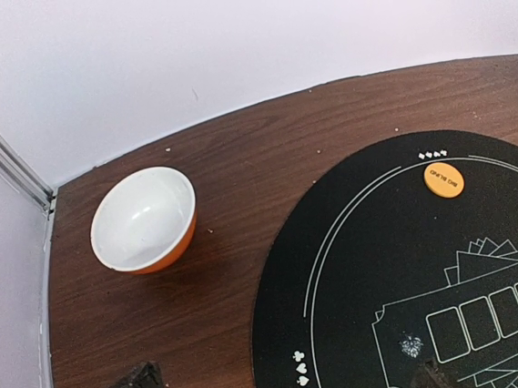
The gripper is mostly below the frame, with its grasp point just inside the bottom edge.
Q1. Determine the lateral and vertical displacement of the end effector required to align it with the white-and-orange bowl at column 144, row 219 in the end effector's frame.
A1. 0.158 m left and 0.036 m down

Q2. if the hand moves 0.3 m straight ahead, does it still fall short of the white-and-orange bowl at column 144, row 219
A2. Nope

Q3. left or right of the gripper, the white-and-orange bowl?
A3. Left

